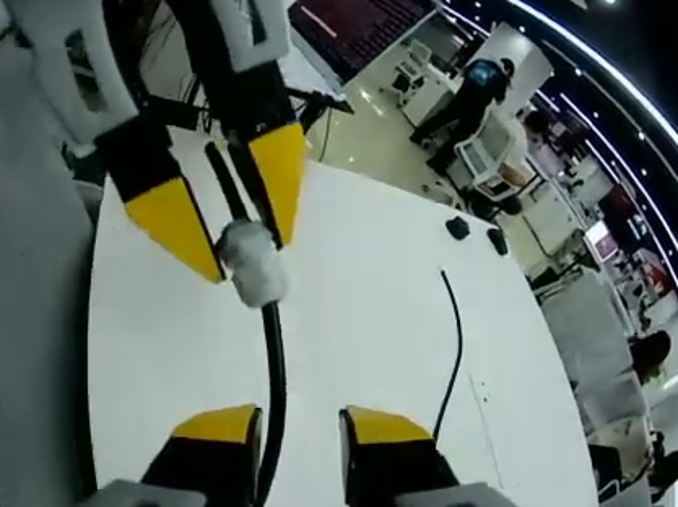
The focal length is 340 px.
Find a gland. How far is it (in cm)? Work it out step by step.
Position in the image: (249, 260)
Edges: (233, 219), (270, 303)
Apparent size = √((270 - 233)² + (303 - 219)²) = 92 px
Real size ≈ 3.3 cm
Depth = focal length × real size / apparent size = 340 × 3.3 / 92 = 12.2 cm
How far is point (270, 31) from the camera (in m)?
0.090
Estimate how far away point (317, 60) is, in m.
0.539
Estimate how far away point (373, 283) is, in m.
0.529
